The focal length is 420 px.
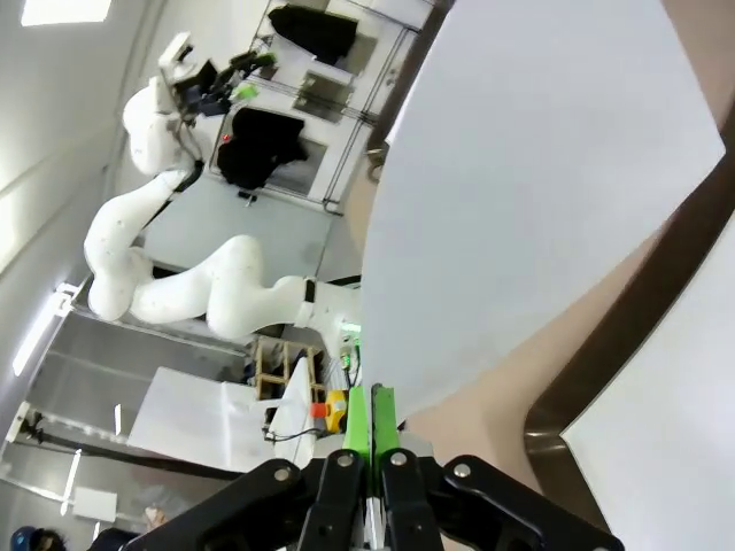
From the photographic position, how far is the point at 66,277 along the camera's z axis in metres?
3.403

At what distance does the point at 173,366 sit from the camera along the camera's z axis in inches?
148.24

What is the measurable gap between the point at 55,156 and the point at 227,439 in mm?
2953

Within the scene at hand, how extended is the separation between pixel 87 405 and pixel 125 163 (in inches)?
105.99

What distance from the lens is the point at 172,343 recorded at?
12.928 ft

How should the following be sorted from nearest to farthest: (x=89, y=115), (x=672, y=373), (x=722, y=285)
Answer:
(x=722, y=285), (x=672, y=373), (x=89, y=115)

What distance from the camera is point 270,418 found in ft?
4.151

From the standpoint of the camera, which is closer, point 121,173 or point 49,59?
point 49,59

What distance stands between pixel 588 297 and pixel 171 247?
210.99 inches

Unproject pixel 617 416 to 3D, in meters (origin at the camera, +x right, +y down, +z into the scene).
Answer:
(0.162, 0.083, 0.226)

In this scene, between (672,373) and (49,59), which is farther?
(49,59)

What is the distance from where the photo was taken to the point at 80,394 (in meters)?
2.950

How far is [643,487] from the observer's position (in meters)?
0.189

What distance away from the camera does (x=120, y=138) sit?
12.492ft

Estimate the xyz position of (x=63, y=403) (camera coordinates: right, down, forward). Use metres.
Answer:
(-2.651, 0.991, 2.784)

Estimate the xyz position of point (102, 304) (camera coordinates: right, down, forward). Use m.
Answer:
(-0.634, 0.036, 0.840)

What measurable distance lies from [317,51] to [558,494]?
4336mm

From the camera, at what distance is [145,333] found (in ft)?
12.483

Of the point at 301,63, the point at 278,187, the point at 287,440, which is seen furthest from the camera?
the point at 278,187

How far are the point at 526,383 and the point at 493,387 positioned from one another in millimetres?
44

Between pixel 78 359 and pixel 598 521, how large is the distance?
4138mm

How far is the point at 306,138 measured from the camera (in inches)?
182.37

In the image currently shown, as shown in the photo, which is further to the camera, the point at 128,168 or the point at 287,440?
the point at 128,168
